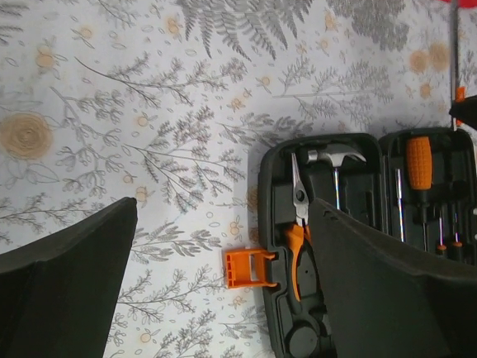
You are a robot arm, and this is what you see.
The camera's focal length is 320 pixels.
Question: If this photo were mirrored by mistake, on which side of the pliers near (297,233) would the screwdriver near (418,146) appear, right or left?
a: left b: right
Answer: a: left

Question: In a frame centered on the pliers near (297,233) with image x pointing right, is the x coordinate of the screwdriver near (418,146) negative or positive?
a: negative b: positive
Answer: b: positive

